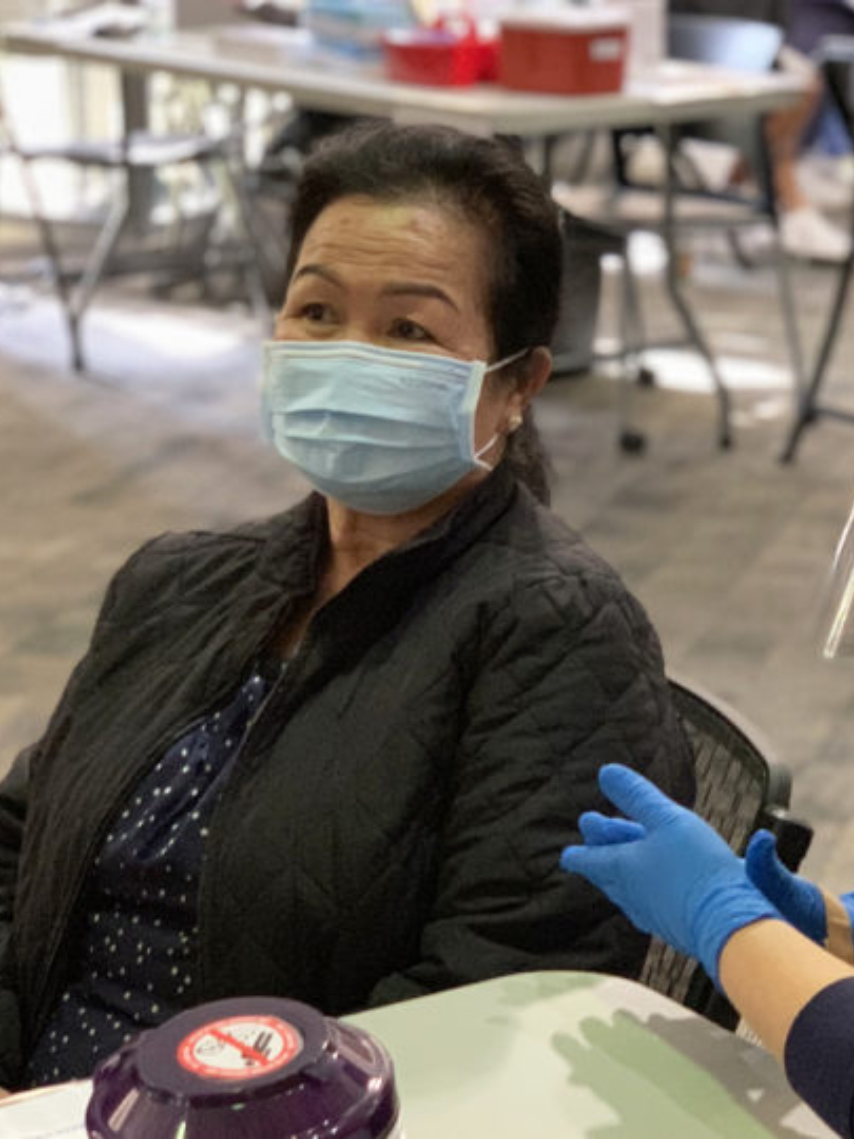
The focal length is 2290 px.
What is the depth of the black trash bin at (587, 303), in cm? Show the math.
Edges: (588, 219), (576, 374)
True size ≈ 37.5 cm
Size in the image = √((588 - 576)² + (374 - 219)²) = 155 px
Distance from the camera = focal length · true size / size in the image = 2290 · 37.5 / 155 = 554.0 cm
